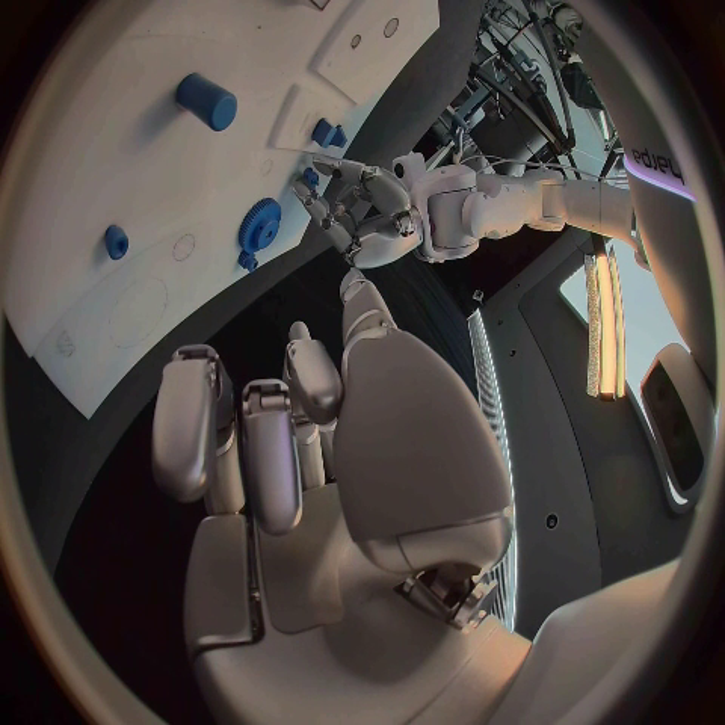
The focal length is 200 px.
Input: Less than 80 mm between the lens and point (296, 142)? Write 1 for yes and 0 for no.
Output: 0
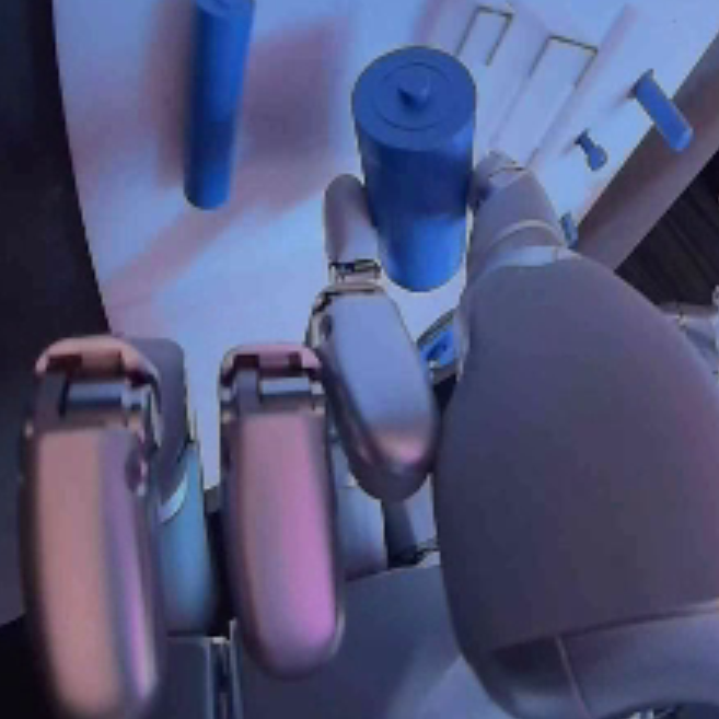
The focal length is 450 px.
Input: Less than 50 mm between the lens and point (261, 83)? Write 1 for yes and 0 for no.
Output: 0
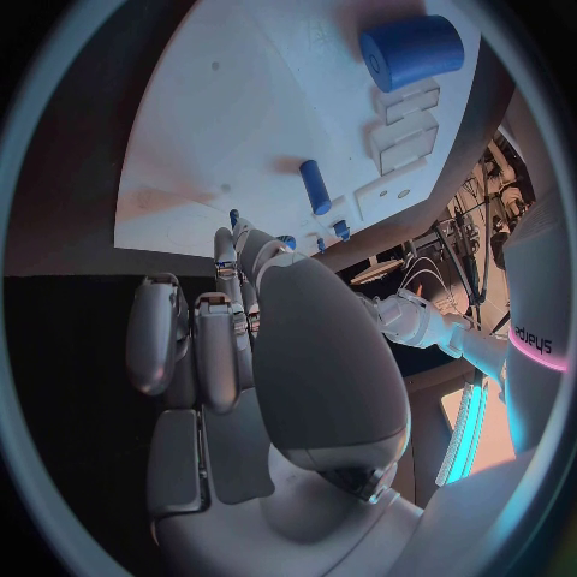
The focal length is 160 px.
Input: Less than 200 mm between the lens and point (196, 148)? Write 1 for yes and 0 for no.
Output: 1
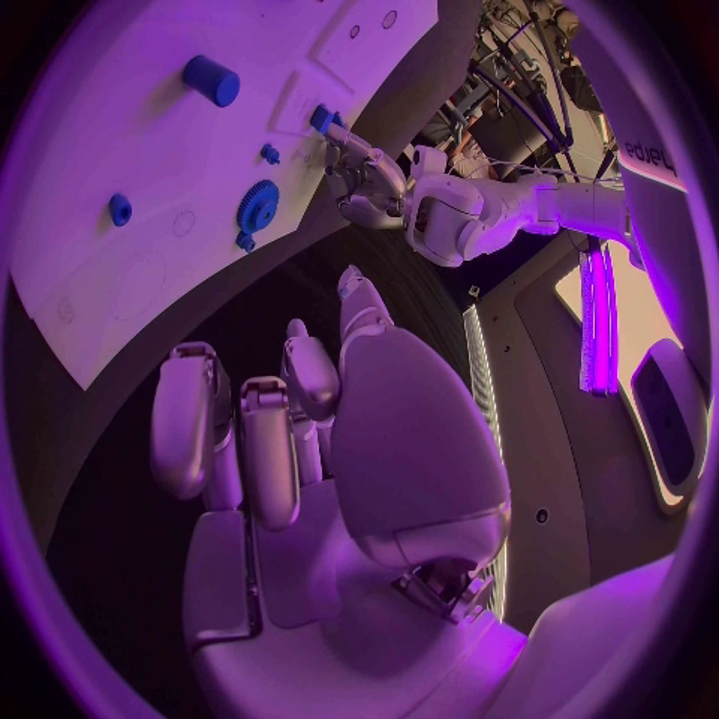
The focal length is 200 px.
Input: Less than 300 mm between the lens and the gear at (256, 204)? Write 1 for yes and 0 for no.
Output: 1
